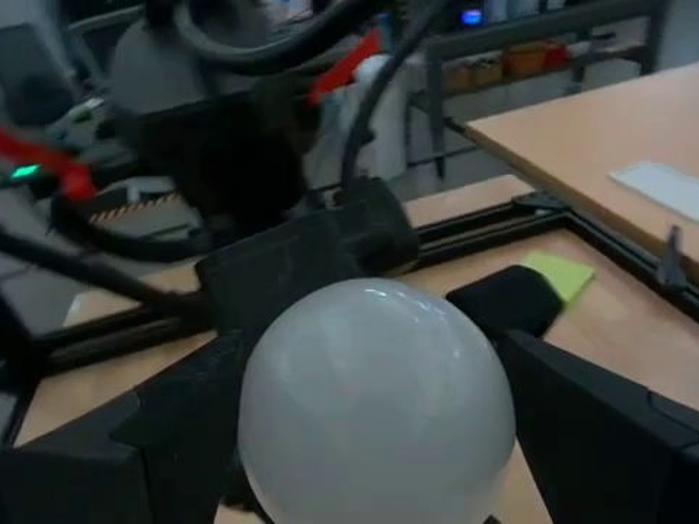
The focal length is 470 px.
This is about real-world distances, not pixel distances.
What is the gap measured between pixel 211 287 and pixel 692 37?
4.12 m

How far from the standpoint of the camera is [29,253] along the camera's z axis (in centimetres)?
50.0

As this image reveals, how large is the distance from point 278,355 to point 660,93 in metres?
1.14

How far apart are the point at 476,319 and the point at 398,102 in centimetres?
238.8

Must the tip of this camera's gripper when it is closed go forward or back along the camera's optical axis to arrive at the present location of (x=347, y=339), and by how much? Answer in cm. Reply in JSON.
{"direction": "back", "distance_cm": 1.8}

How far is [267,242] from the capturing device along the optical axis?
5.45 inches

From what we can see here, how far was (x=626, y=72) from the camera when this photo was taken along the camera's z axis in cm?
258.9

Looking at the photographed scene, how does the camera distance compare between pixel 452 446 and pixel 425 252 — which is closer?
pixel 452 446

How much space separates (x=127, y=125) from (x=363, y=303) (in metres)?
0.11

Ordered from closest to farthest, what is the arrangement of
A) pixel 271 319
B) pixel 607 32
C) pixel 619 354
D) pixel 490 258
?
1. pixel 271 319
2. pixel 619 354
3. pixel 490 258
4. pixel 607 32

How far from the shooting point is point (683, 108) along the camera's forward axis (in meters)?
0.90

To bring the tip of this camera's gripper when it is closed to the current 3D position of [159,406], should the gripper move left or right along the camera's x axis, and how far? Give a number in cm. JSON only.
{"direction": "left", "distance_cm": 3.3}

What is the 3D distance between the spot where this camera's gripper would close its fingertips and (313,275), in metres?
0.04

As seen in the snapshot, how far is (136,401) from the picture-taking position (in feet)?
0.23

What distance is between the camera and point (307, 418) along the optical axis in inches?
3.41

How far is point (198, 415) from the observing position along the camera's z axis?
2.98 inches

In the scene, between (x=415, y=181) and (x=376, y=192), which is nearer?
(x=376, y=192)

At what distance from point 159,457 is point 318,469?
1.26 inches

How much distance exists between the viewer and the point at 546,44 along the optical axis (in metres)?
2.33

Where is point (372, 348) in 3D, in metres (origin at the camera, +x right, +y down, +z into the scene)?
(0.004, 0.016, 0.090)

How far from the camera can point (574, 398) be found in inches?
3.14

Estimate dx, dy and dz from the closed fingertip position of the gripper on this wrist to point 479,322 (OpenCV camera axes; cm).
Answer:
(4.2, 0.3, 6.7)

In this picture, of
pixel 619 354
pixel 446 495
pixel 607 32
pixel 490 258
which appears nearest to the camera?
pixel 446 495

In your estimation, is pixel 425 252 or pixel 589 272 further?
pixel 425 252

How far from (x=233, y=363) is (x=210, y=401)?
0.01 meters

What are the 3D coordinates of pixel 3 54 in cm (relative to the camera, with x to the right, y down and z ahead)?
(-232.3, -139.4, 307.5)

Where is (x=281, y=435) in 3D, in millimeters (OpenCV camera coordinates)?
(-13, 32, 88)
